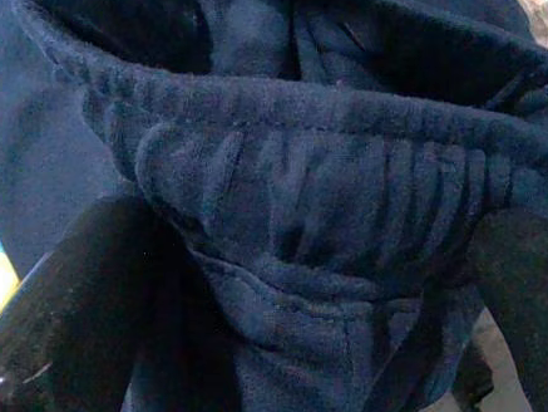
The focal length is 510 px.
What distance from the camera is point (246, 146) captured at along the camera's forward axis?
0.078m

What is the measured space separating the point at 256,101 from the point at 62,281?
3.7 centimetres

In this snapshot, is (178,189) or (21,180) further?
(21,180)

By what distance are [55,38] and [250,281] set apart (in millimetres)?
52

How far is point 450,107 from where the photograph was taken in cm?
8.2

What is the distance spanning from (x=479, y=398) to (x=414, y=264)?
25.52 inches

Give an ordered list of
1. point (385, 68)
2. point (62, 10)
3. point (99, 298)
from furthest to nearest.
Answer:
point (385, 68)
point (62, 10)
point (99, 298)

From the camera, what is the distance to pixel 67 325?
0.207ft

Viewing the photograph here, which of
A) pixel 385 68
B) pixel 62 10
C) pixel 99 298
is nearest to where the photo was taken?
pixel 99 298

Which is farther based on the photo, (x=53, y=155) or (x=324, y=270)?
(x=53, y=155)

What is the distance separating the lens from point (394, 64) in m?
0.117

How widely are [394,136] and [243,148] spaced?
24 millimetres

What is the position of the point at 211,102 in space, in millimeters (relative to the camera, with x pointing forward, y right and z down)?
(76, -9, -16)

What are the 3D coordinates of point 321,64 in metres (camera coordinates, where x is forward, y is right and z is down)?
(0.122, 0.011, -0.034)

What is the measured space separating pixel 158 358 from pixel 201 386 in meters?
0.011

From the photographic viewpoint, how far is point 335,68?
0.120 metres

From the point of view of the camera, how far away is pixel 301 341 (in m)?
0.094

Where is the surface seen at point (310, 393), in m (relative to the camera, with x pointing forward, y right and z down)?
(0.099, 0.007, 0.037)

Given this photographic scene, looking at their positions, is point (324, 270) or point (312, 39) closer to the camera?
point (324, 270)

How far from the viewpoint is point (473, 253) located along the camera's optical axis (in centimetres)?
9.6

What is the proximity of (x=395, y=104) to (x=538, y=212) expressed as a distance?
0.130 feet

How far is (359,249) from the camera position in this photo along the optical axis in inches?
3.40

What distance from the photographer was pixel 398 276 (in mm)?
94
